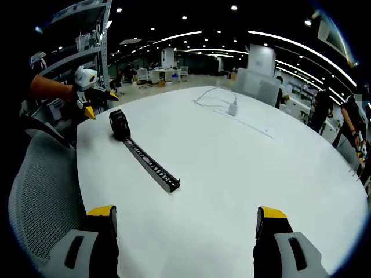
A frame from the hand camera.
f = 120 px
**Which is closer to the camera if you compare the blade located at (x=152, y=166) and the surface at (x=135, y=56)? Format: JSON**
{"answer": "blade located at (x=152, y=166)"}

**Length of the straight line joining the blade located at (x=152, y=166) and the surface at (x=127, y=61) (centimeters)? Format: JSON**
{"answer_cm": 587}

**Identify the one closer to the camera: the surface at (x=224, y=105) or the surface at (x=110, y=64). Format: JSON**
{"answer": "surface at (x=224, y=105)"}

**Estimate how far from the lens the surface at (x=259, y=149) is. Answer in centimeters. Format: JSON**
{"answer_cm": 33}

**please estimate depth for the surface at (x=127, y=61)
Answer in centimeters. Format: JSON**
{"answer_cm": 393}

**I'd like to know which is nearer the camera: the surface at (x=274, y=73) or the surface at (x=145, y=155). Format: JSON**
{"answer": "surface at (x=145, y=155)"}

**Determine the distance from the surface at (x=145, y=155) to the surface at (x=224, y=105). Answer in centimeters. Format: JSON**
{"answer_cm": 53}

